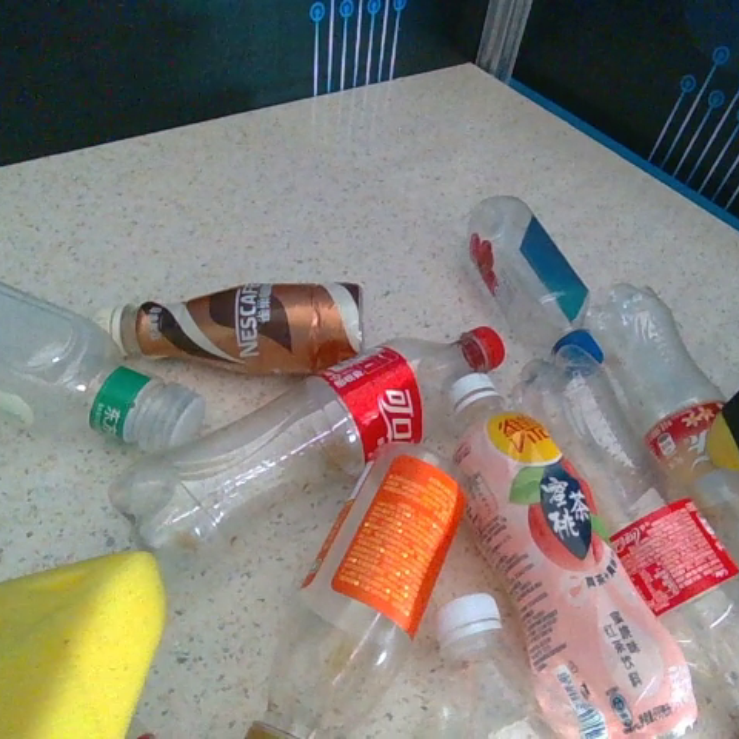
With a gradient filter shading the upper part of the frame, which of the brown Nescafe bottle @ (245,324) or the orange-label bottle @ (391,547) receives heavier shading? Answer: the brown Nescafe bottle
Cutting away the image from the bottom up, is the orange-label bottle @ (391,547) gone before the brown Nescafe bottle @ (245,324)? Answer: yes
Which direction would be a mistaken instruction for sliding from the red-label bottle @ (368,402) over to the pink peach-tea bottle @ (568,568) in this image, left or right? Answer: left
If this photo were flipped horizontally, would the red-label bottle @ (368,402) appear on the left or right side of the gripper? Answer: right
